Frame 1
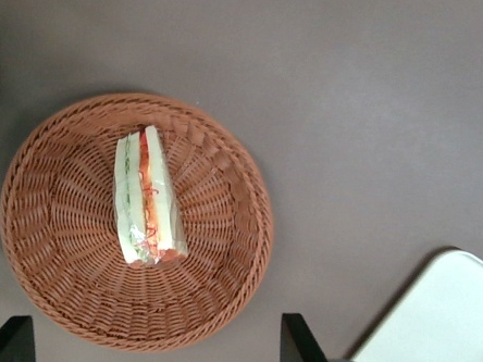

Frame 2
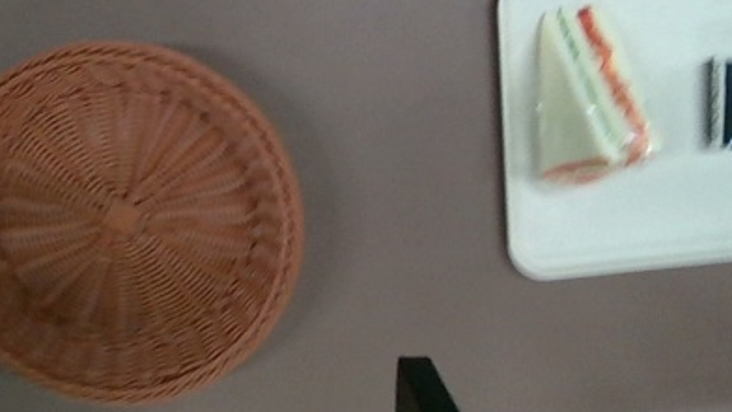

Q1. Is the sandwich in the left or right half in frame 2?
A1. right

